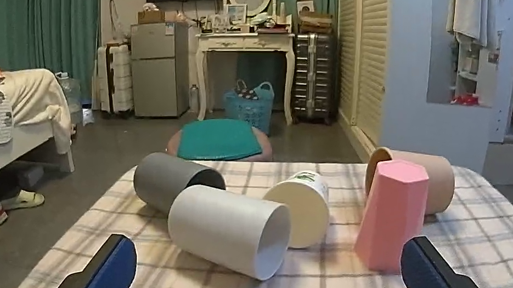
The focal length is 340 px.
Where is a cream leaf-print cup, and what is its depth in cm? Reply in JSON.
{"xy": [299, 211], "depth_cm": 32.4}
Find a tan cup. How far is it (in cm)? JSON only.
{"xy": [440, 185], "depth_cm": 35.1}
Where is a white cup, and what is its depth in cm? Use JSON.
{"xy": [231, 230], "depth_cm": 27.1}
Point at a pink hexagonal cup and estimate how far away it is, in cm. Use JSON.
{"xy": [387, 216], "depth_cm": 28.2}
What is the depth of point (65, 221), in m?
1.217
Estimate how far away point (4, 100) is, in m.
1.098
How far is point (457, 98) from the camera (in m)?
1.430
